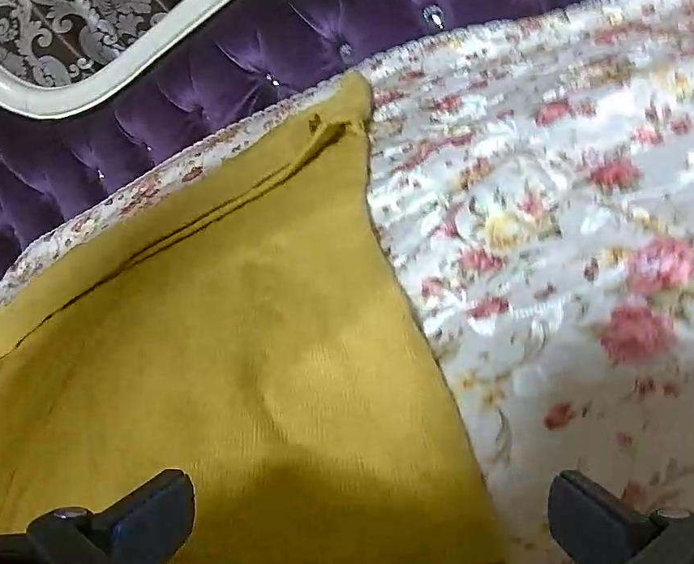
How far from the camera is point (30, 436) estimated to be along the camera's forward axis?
0.249 metres

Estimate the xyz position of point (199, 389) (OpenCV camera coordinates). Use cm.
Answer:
(-5.4, 3.9, 21.5)

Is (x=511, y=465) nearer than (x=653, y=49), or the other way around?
(x=511, y=465)

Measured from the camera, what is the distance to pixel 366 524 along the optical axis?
0.145 meters

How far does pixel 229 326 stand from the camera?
0.247 metres

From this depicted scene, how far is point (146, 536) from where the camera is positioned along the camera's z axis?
0.321ft

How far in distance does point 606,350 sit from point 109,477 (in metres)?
0.167

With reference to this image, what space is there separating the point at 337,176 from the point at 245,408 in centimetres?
17.0

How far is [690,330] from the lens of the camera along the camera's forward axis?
14.8 cm

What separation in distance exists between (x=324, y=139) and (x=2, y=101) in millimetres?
598

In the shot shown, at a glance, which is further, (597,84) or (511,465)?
(597,84)

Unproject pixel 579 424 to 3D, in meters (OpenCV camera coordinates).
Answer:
(0.061, 0.037, 0.147)

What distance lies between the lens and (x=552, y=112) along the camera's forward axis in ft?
0.964

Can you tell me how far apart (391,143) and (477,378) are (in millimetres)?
212

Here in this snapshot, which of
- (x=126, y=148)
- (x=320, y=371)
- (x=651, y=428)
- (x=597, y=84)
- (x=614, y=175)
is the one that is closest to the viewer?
(x=651, y=428)

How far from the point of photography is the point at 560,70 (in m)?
0.364

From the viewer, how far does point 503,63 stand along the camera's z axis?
1.382 ft

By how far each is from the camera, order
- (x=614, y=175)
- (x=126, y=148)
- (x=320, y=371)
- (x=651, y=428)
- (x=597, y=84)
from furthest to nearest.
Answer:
(x=126, y=148) → (x=597, y=84) → (x=614, y=175) → (x=320, y=371) → (x=651, y=428)

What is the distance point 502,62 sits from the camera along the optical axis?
423mm

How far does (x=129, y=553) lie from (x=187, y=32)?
622 millimetres

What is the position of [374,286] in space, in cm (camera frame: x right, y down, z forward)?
(1.0, 0.2, 22.6)

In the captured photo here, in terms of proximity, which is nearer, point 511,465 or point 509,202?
point 511,465

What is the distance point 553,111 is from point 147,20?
20.74 inches
